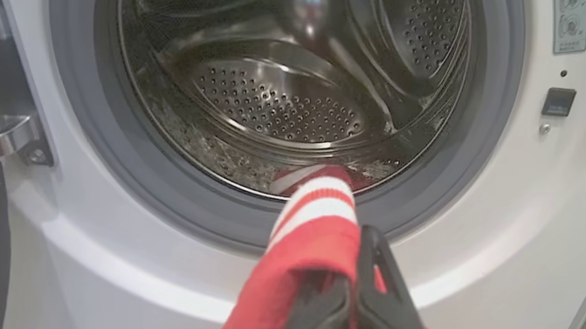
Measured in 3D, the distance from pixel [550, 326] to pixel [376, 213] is 240mm.
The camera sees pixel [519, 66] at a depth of 295mm.
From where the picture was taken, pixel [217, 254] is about 412mm away.
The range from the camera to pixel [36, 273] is 413mm.
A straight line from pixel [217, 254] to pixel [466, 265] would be 238mm long.
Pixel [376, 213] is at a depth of 389mm.
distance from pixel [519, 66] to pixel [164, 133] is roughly 310mm
